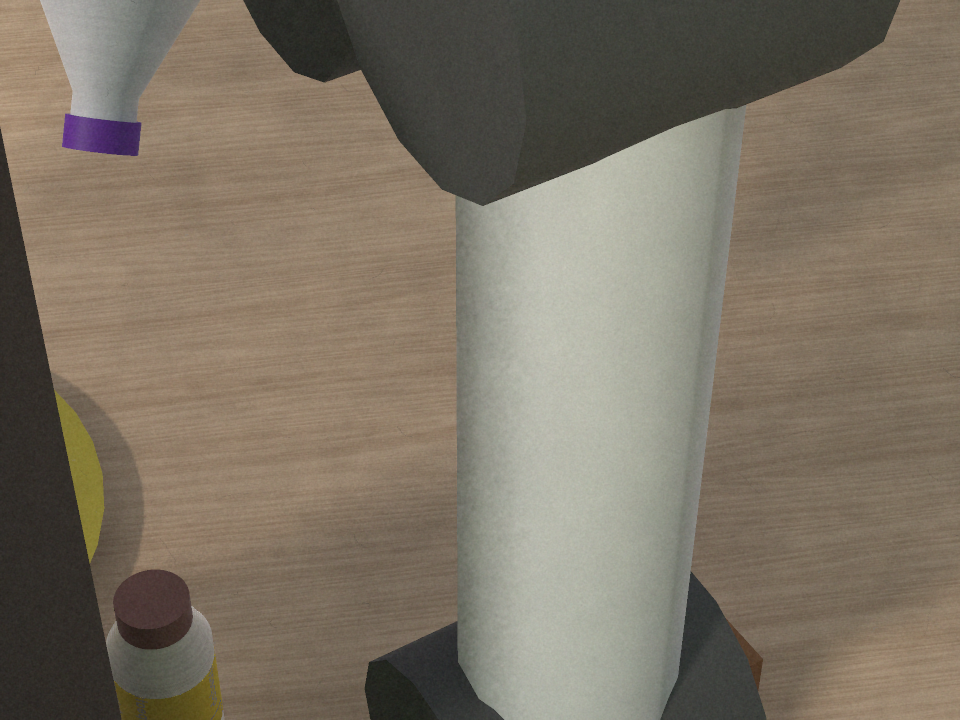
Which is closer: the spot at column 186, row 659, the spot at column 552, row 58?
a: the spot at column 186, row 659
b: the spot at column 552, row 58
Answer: b
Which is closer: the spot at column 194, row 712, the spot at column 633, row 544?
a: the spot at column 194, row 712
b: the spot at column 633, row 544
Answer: b
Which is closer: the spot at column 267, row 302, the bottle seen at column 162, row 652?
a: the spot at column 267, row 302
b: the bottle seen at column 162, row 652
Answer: b
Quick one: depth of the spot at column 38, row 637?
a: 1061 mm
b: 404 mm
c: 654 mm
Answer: c
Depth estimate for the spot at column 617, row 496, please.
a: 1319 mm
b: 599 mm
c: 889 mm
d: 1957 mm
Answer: b
